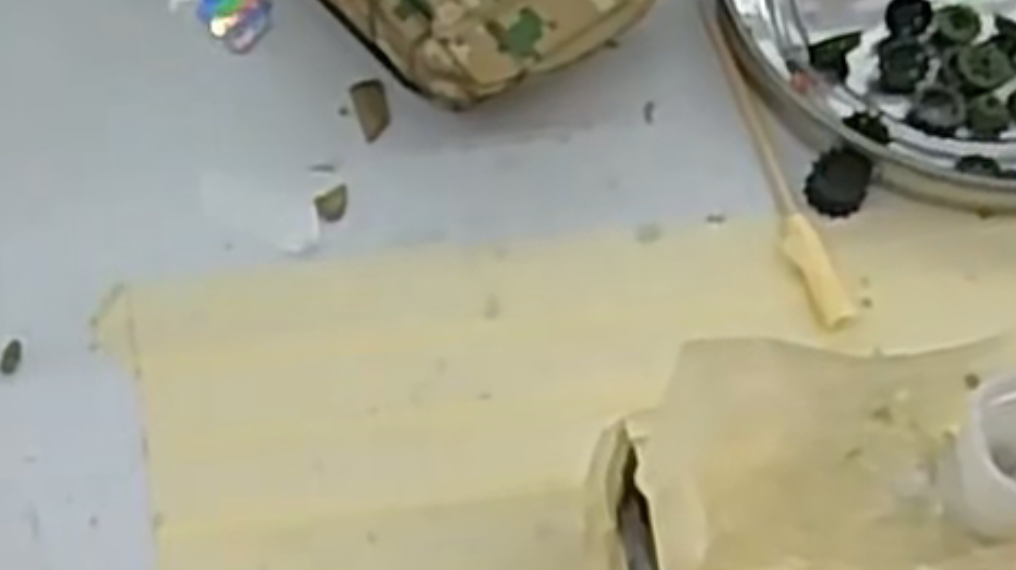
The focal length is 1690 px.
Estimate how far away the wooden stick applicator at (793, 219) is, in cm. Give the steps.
Opposite edges: (697, 6), (849, 324)
True size ≈ 5.3 cm
Apparent size = √((849 − 697)² + (324 − 6)²) = 352 px
Depth = focal length × true size ÷ apparent size = 1690 × 5.3 ÷ 352 = 25.4 cm
